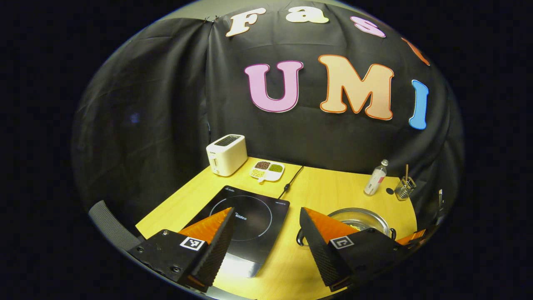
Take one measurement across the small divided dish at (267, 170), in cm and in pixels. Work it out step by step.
Real size ≈ 15.2 cm
Edge pixels: (250, 171), (283, 171)
Apparent size = 283 − 250 = 33 px
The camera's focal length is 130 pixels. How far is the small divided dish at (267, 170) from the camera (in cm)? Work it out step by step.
Depth = focal length × real size / apparent size = 130 × 15.2 / 33 = 59.9 cm
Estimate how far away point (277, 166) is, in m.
0.633
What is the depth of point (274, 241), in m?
0.269
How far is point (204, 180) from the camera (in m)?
0.560
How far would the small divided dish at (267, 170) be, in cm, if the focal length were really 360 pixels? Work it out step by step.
Depth = focal length × real size / apparent size = 360 × 15.2 / 33 = 165.8 cm
